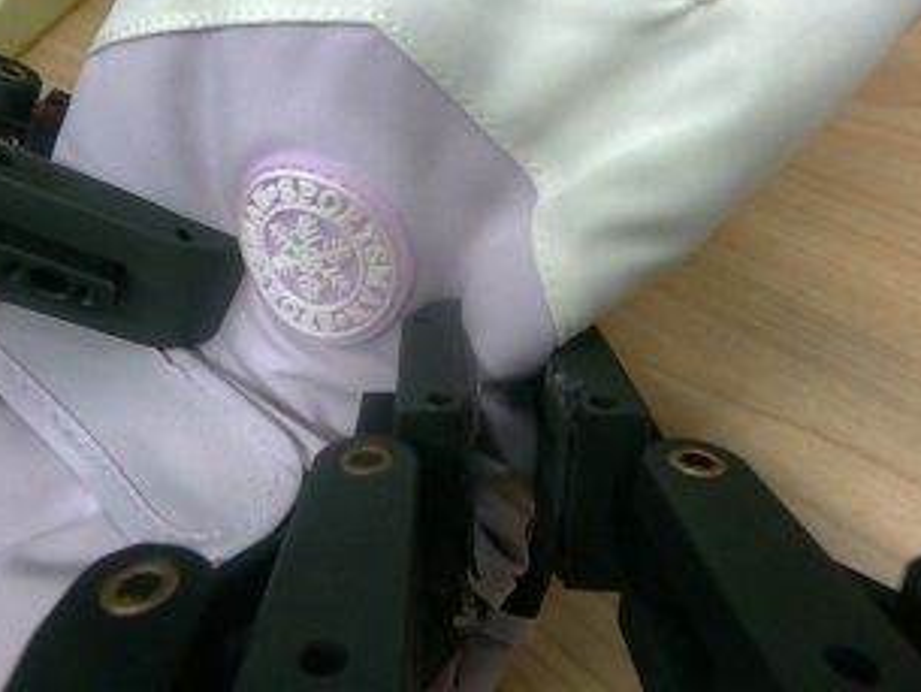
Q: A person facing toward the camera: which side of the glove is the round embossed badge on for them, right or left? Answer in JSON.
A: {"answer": "right"}
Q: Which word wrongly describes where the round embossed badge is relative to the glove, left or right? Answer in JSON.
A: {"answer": "right"}
